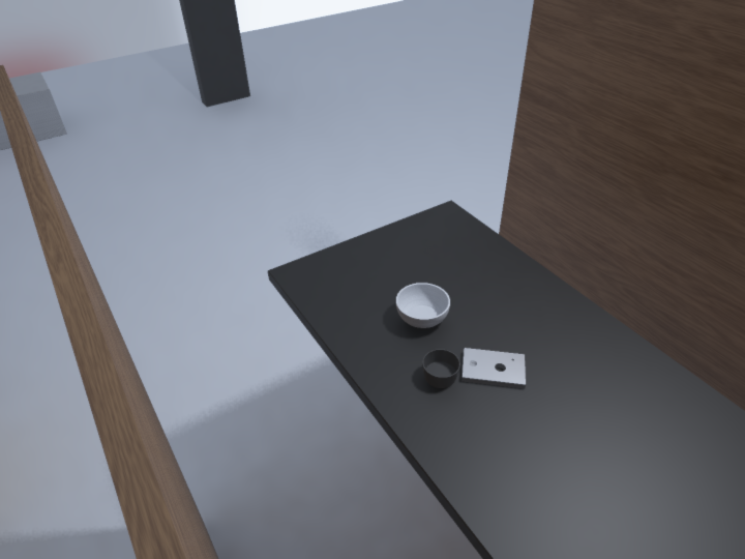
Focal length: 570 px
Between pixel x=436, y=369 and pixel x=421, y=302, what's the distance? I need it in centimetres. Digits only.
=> 17.1
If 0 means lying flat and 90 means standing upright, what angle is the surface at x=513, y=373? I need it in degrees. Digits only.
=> 0
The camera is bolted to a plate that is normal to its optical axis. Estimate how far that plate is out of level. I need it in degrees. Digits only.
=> 50
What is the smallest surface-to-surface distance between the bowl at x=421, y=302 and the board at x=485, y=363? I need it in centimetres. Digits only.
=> 6.8
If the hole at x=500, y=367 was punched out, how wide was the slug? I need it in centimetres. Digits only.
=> 2.0
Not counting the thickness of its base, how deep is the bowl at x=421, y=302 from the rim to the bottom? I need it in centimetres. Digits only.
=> 4.0
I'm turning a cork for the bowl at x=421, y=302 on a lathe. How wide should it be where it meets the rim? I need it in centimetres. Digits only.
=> 9.6
